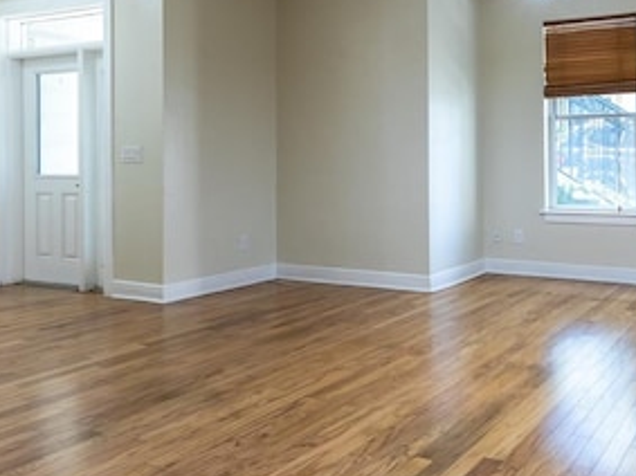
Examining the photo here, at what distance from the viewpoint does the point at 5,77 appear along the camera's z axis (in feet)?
21.7

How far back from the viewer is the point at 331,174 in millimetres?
6438

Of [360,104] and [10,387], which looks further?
[360,104]

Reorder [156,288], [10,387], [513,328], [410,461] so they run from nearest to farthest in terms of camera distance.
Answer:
[410,461]
[10,387]
[513,328]
[156,288]

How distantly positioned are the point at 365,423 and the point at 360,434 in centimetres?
13

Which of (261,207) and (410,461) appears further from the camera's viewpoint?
(261,207)

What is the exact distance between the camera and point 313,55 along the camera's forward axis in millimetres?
6424

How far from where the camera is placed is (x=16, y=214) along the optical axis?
6.76 meters

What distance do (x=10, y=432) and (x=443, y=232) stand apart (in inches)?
151

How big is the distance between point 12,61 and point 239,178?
2296 millimetres

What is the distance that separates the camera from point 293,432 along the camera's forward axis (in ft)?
9.86

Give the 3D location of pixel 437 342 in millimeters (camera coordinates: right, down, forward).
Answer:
(737, 626, 4314)

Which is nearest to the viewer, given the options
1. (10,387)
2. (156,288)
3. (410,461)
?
(410,461)

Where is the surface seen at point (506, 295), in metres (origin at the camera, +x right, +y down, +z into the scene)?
(1.54, 0.46, 5.64)

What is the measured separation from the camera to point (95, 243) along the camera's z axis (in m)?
6.46

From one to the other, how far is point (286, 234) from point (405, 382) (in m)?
3.38

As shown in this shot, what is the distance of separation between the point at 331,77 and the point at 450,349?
311 cm

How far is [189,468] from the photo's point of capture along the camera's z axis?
2.72 meters

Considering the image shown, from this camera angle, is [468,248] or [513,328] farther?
[468,248]

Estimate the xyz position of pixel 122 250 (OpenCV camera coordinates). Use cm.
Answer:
(-154, 7, 602)

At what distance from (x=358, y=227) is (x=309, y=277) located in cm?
71

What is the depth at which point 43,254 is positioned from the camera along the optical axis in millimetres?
6725

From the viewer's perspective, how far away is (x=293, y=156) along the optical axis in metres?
6.67
